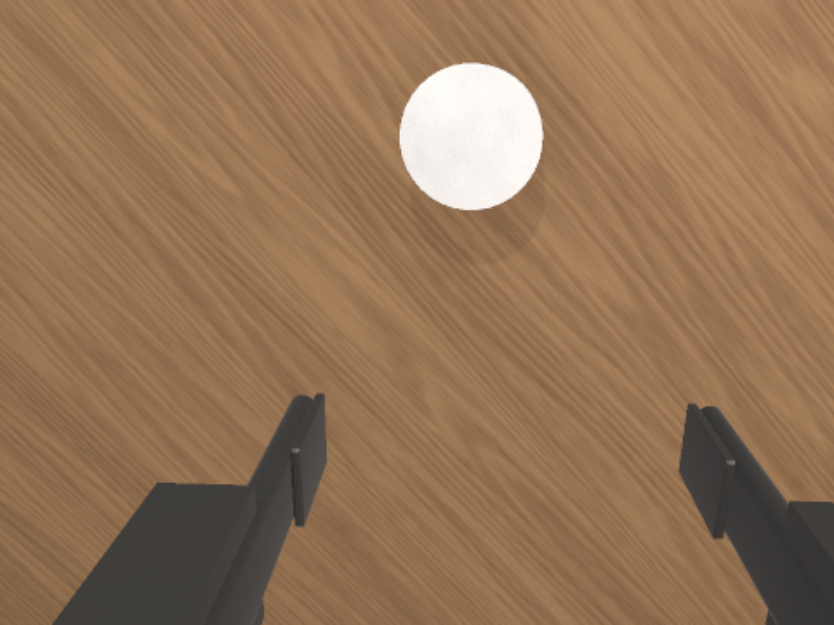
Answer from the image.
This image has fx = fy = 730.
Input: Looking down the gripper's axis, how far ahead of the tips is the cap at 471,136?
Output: 10.2 cm.
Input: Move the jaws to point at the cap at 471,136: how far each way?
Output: Left 0.7 cm, up 5.4 cm.
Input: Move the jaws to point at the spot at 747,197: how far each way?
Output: Right 9.0 cm, up 3.2 cm.
